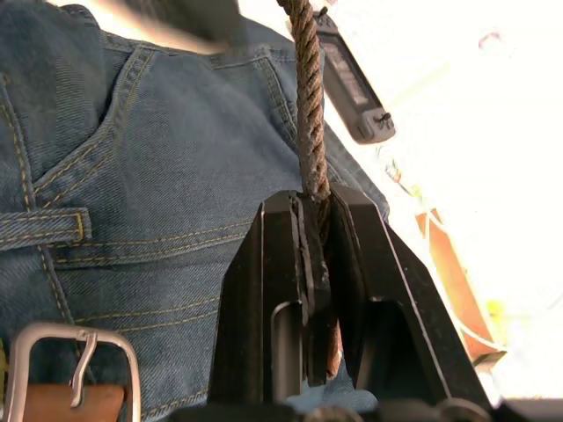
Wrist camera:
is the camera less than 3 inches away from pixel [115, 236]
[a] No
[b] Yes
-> a
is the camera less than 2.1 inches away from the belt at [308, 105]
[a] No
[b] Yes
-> a
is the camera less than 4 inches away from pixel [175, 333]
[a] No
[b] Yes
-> a
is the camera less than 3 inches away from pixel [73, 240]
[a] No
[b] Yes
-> a
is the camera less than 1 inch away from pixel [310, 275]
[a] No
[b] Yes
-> a
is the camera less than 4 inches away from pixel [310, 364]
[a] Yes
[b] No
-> a
